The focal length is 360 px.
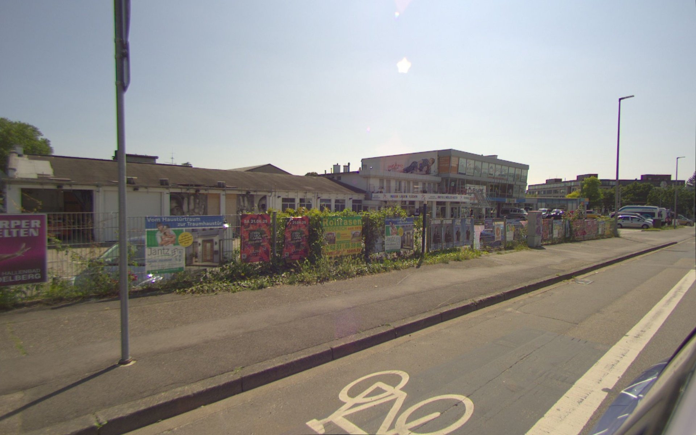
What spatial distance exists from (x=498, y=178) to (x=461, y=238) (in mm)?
60660

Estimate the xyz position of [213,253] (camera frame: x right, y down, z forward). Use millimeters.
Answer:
(-2169, 649, 6003)

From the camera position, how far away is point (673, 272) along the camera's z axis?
9745mm

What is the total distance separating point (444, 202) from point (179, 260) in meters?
42.7

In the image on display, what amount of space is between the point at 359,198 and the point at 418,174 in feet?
38.7

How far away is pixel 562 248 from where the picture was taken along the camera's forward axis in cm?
1391

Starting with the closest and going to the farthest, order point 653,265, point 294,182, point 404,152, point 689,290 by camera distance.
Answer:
point 689,290, point 653,265, point 294,182, point 404,152

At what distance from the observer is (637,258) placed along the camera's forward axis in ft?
43.7

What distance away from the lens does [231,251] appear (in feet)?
20.5

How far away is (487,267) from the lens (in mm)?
8804

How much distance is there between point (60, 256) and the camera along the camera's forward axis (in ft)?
15.4

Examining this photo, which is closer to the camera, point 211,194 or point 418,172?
point 211,194

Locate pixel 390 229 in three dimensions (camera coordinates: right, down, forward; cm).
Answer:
(118, 38, 898)

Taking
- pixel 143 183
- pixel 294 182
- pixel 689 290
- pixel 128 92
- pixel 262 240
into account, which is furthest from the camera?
pixel 294 182

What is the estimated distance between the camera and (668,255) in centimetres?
1470

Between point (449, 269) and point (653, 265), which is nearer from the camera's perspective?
point (449, 269)

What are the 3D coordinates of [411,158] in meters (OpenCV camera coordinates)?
(11.54, -8.95, 60.75)

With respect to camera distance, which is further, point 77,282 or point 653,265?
point 653,265

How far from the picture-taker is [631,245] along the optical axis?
16.5 m

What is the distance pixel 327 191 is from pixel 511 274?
34220mm

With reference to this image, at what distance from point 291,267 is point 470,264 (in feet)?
15.7

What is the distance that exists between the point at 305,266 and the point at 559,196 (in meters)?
81.9

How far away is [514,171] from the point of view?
7081 centimetres
